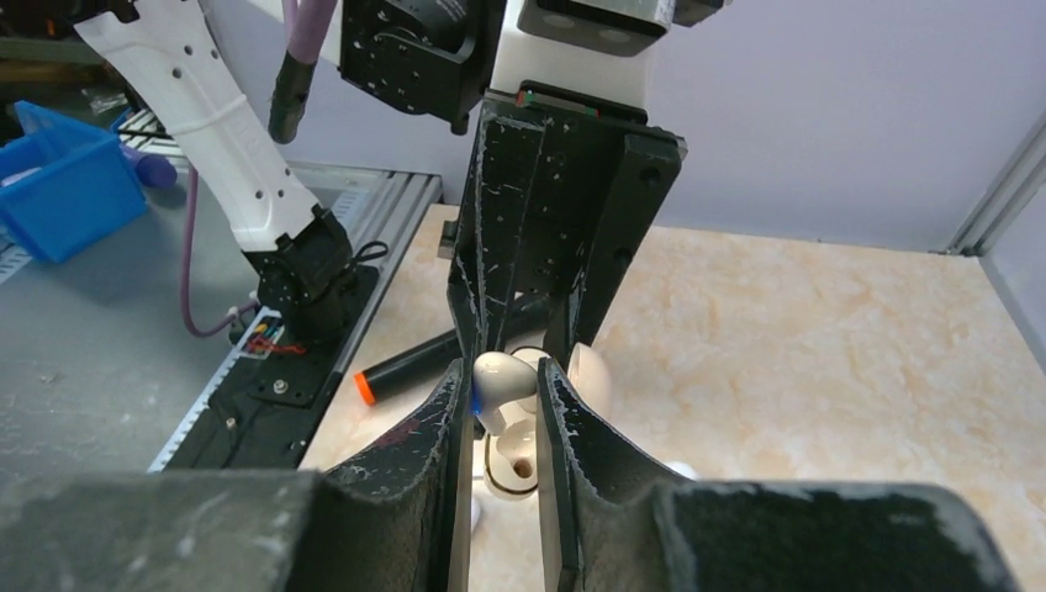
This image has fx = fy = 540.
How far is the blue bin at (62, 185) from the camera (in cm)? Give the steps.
True span ≈ 18.1 cm
Opposite edges: (43, 261), (91, 126)
Span in pixels = sqrt((91 - 43)^2 + (261 - 126)^2) = 143 px
Distance from the camera = focal length * true span / span in pixels = 540 * 18.1 / 143 = 68.3 cm
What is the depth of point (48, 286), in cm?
64.2
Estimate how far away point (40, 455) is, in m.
0.49
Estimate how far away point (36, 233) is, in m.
0.63
